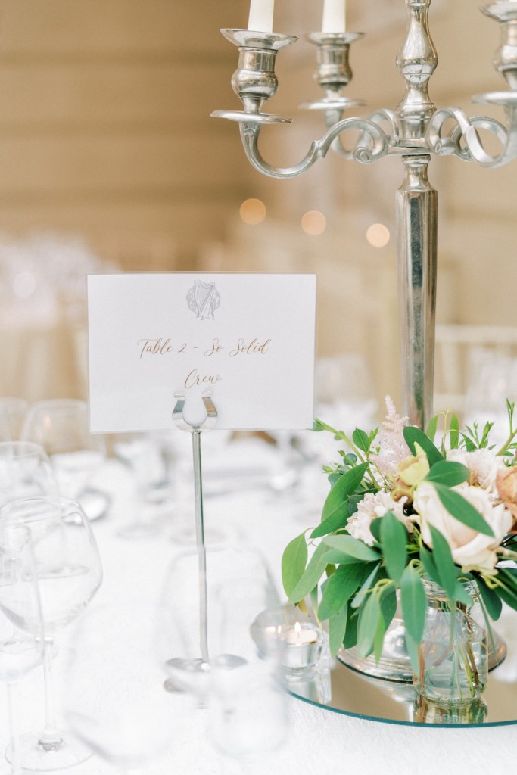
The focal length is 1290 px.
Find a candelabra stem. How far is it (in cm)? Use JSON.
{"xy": [417, 287], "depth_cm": 96.1}
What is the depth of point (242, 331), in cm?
89.5
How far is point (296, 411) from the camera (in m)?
0.91
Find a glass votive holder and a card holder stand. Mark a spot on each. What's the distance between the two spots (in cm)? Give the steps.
Glass votive holder: pixel (300, 648), depth ~ 89.3 cm
Card holder stand: pixel (197, 508), depth ~ 90.5 cm
Difference across the image ~ 11.9 cm
Depth difference = 90.5 - 89.3 = 1.2 cm
Straight-line distance = sqrt(difference across the image**2 + depth difference**2) = sqrt(11.9**2 + 1.2**2) = 12.0 cm
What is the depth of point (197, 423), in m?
0.90
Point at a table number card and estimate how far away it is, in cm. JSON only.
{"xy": [200, 348], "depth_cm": 89.2}
